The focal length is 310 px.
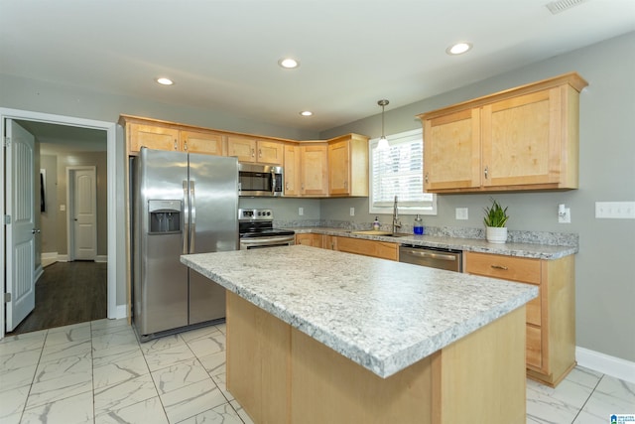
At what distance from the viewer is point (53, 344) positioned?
2.73m

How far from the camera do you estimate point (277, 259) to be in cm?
179

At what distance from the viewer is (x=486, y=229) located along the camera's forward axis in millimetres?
2750

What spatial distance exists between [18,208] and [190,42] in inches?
98.9

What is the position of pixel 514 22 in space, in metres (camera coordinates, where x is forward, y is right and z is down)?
(2.05, 1.30, -1.25)

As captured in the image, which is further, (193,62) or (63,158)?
(63,158)

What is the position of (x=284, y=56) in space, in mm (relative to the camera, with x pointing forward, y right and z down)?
(2510, -268, -1258)

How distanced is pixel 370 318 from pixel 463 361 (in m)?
0.34

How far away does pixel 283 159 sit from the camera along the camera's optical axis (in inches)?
167

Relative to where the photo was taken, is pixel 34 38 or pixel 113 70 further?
pixel 113 70

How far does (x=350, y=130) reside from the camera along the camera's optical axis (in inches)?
177

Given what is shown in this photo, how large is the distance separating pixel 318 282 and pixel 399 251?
1912 mm

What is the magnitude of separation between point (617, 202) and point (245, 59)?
9.83ft

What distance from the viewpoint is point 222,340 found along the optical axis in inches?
112

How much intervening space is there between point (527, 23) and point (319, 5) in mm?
1390

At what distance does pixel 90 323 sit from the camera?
10.6ft

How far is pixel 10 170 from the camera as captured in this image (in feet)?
9.61

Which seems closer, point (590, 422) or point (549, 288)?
point (590, 422)

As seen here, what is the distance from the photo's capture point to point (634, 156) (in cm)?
215

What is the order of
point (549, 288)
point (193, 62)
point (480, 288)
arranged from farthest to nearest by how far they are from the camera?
point (193, 62), point (549, 288), point (480, 288)

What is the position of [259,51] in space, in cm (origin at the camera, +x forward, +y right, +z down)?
(243, -45, -125)

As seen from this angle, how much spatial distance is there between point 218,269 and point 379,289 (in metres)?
0.78

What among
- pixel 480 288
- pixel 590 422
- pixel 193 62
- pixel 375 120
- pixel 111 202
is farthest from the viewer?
pixel 375 120
